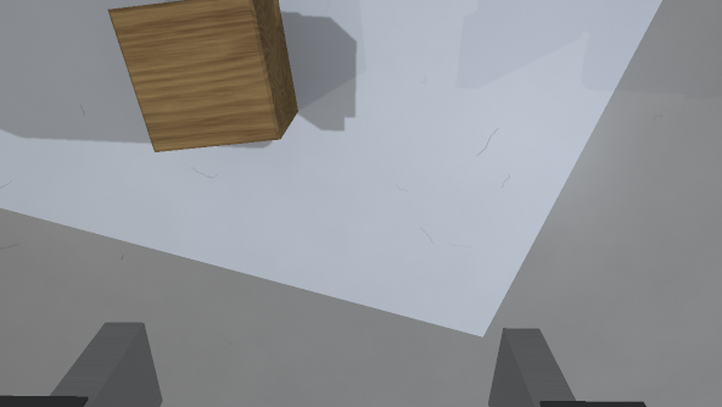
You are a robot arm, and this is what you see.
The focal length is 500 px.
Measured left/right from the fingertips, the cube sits 4 cm to the left.
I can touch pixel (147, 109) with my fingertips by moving 6 cm to the left, 4 cm up and 8 cm forward.
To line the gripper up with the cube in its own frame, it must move 5 cm up.
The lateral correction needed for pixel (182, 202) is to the left.
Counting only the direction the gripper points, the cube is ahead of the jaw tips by 8 cm.
